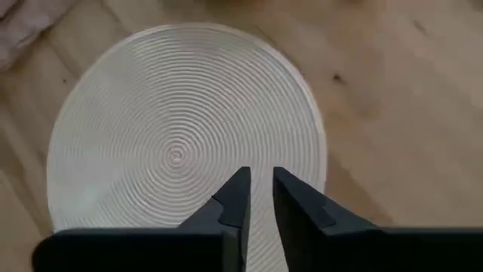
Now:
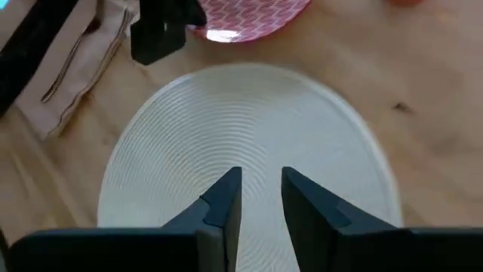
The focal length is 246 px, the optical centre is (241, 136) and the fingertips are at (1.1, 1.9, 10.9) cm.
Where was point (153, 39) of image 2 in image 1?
out of view
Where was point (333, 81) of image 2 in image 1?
[285, 48]
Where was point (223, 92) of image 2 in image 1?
[190, 48]
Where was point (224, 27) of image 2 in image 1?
out of view
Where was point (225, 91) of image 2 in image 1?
[192, 47]
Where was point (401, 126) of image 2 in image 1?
[336, 94]
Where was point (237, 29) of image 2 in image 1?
out of view
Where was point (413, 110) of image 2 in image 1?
[346, 82]
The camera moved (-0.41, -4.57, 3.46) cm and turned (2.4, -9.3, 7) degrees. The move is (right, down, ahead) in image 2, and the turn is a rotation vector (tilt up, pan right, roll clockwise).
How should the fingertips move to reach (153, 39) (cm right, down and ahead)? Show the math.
Same point in image 1: out of view, so can't triangulate
Estimated depth ≈ 21.7 cm
Right of the camera = (x − centre x) × depth / focal length = (153 − 241) × 21.7 / 246 = -7.8 cm
Down from the camera = (y − centre y) × depth / focal length = (39 − 136) × 21.7 / 246 = -8.6 cm
From the fingertips = (right, down, depth) − fingertips = (-7.8, -8.6, 21.7) − (1.1, 1.9, 10.9) = (-8.9, -10.5, 10.8) cm
Would the fingertips close on that exact spot? no
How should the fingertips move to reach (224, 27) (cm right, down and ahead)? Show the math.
Same point in image 1: out of view, so can't triangulate
Estimated depth ≈ 31.2 cm
Right of the camera = (x − centre x) × depth / focal length = (224 − 241) × 31.2 / 246 = -2.2 cm
Down from the camera = (y − centre y) × depth / focal length = (27 − 136) × 31.2 / 246 = -13.8 cm
From the fingertips = (right, down, depth) − fingertips = (-2.2, -13.8, 31.2) − (1.1, 1.9, 10.9) = (-3.3, -15.7, 20.3) cm
Would the fingertips close on that exact spot? no
